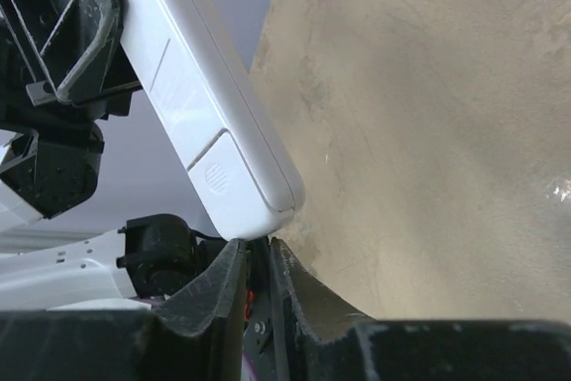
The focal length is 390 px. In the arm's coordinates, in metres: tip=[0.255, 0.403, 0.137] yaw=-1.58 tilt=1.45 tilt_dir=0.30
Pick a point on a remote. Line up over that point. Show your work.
Remote: at (204, 125)
Where the gripper would land: (491, 267)
Gap right in the image: about 0.026 m, ignoring height (the point only appears left of the landing spot because of the viewpoint)
Gap up in the image: about 0.032 m
Image right, in the arm's axes = (cos(yaw), sin(yaw)) = (cos(-1.58), sin(-1.58)) = (-0.009, -1.000)
Image up, in the arm's axes = (-sin(yaw), cos(yaw)) = (1.000, -0.009)
Move = gap right * image right + gap up * image up = 0.026 * (-0.009, -1.000) + 0.032 * (1.000, -0.009) = (0.032, -0.026) m
Target = tip + move = (0.255, 0.403) + (0.032, -0.026) = (0.287, 0.377) m
Distance to move = sqrt(0.032^2 + (-0.026)^2) = 0.041 m
Lined up already (within 0.02 m)? 0.041 >= 0.02, so no
